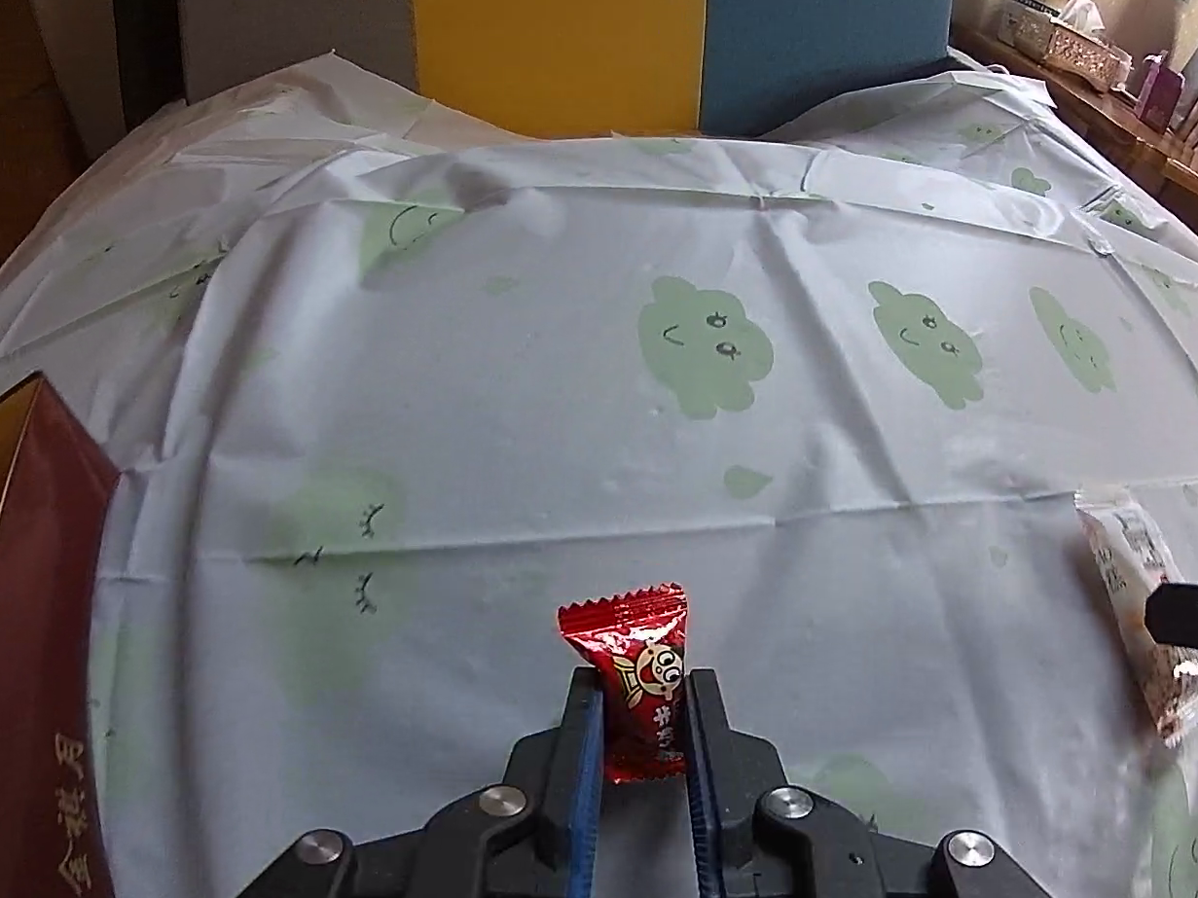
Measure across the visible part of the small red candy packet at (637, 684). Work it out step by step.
Physical size ≈ 3.8 cm
Edge pixels: (618, 594), (657, 778)
Size in the image = √((657 - 618)² + (778 - 594)²) = 188 px
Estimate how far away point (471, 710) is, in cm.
12.5
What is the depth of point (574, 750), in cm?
8.5
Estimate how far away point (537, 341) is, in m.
0.184
